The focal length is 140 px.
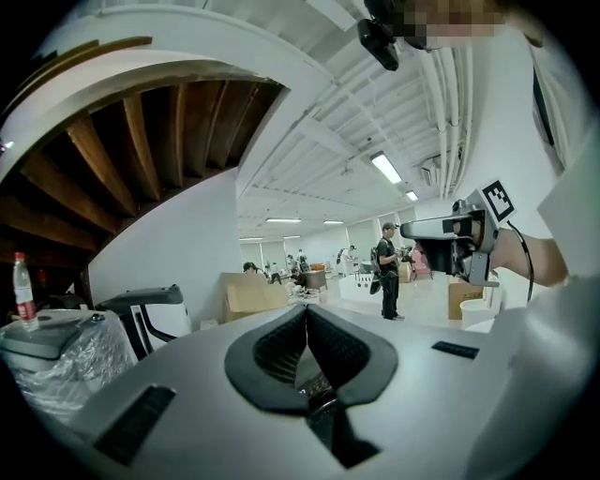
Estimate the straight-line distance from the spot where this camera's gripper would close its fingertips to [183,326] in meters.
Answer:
1.35

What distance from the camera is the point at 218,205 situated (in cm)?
156.6

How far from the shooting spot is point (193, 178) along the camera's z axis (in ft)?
4.25

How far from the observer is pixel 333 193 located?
132.87 inches

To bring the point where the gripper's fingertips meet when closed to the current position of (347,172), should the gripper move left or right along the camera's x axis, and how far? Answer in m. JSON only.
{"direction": "right", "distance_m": 0.641}

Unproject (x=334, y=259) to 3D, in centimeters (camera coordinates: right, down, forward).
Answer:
(131.5, 86.6, 540.4)

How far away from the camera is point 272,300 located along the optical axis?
116.2 cm

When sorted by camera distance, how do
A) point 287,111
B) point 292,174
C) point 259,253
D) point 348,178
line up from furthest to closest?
point 259,253 → point 348,178 → point 292,174 → point 287,111

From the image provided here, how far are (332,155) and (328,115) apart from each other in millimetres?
732

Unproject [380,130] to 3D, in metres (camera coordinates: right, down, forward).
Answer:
(0.843, -1.130, 1.172)

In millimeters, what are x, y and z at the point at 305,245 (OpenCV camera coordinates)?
(185, 324, 5660)

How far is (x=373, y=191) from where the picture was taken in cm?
340.1

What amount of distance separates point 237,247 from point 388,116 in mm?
2417

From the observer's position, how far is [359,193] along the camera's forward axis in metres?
3.47

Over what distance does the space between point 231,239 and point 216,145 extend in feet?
3.50

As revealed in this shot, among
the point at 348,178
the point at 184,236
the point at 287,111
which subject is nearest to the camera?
the point at 287,111

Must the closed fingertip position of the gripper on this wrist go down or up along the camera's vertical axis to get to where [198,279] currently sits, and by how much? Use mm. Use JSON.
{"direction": "down", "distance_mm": 413}

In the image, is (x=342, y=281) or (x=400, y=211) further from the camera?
(x=400, y=211)

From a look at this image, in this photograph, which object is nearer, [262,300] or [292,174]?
[262,300]

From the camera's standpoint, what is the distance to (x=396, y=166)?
224.5 cm

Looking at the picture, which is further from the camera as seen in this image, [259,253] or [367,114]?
[259,253]

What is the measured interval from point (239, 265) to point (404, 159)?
318.7cm

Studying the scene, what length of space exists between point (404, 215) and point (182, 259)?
579.8 centimetres

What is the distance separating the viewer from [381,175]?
7.374ft

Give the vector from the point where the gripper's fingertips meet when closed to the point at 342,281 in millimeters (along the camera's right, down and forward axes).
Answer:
(1182, 1212, 3702)

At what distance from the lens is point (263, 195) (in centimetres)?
264.8

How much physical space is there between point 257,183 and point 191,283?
6.330ft
